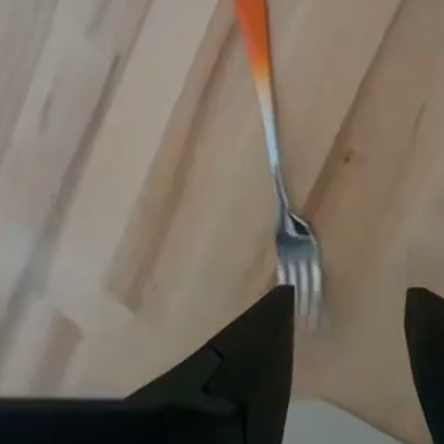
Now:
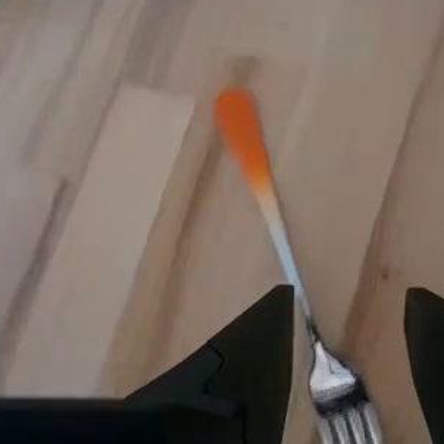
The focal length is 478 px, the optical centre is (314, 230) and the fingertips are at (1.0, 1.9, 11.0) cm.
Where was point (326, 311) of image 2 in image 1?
[295, 180]
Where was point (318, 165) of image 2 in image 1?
[308, 58]
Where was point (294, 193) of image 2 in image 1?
[286, 81]
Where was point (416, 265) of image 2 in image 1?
[374, 151]
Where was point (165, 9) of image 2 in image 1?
out of view
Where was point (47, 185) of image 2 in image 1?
[106, 56]
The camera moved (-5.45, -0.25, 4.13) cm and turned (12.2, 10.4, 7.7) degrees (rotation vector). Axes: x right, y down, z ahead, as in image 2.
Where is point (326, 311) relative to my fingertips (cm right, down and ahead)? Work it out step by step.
In image 1: (295, 180)
Lens distortion: small
Without the rotation = (295, 180) rotated by (-12.2, -10.4, -7.7) degrees = (207, 291)
Shift in x = 207 − 326 = -119 px
Pixels from centre = 207 − 314 = -107 px
Depth = (focal length × move right − pixels from centre × move ahead) ÷ shift = (478 × (-5.45) − (-107) × 4.13) ÷ (-119) = (-2605.1 − (-441.91)) ÷ (-119) = -2163.19 ÷ (-119) = 18.2 cm
Right of the camera = (x − centre x) × depth ÷ focal length = (326 − 314) × 18.2 ÷ 478 = 0.5 cm
Down from the camera = (y − centre y) × depth ÷ focal length = (311 − 230) × 18.2 ÷ 478 = 3.1 cm
Offset = (right, down, depth) − fingertips = (0.5, 3.1, 18.2) − (1.0, 1.9, 11.0) = (-0.5, 1.2, 7.2) cm
Between the fingers? no
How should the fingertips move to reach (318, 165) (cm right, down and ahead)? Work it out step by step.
In image 1: (308, 58)
Lens distortion: small
Without the rotation = (308, 58) rotated by (-12.2, -10.4, -7.7) degrees = (207, 172)
Shift in x = 207 − 318 = -111 px
Pixels from centre = 207 − 314 = -107 px
Depth = (focal length × move right − pixels from centre × move ahead) ÷ shift = (478 × (-5.45) − (-107) × 4.13) ÷ (-111) = (-2605.1 − (-441.91)) ÷ (-111) = -2163.19 ÷ (-111) = 19.5 cm
Right of the camera = (x − centre x) × depth ÷ focal length = (318 − 314) × 19.5 ÷ 478 = 0.2 cm
Down from the camera = (y − centre y) × depth ÷ focal length = (165 − 230) × 19.5 ÷ 478 = -2.7 cm
Offset = (right, down, depth) − fingertips = (0.2, -2.7, 19.5) − (1.0, 1.9, 11.0) = (-0.8, -4.6, 8.5) cm
Between the fingers? no
